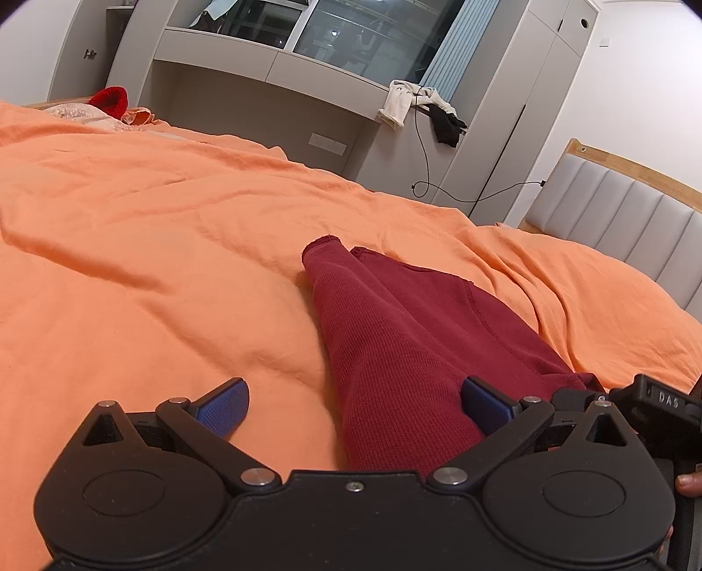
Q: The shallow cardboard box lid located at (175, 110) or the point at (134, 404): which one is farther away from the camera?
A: No shallow cardboard box lid in this image
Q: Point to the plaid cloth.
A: Not in this picture
Q: Looking at this photo, what's the depth of the orange bedspread located at (154, 264)? No need to be exact.
A: 190 mm
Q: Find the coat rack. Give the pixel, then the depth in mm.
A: Coat rack not found
Q: Does the photo show a grey padded headboard?
A: Yes
Q: Estimate the distance between the camera and the point at (388, 58). No need to be exact.
A: 2003 mm
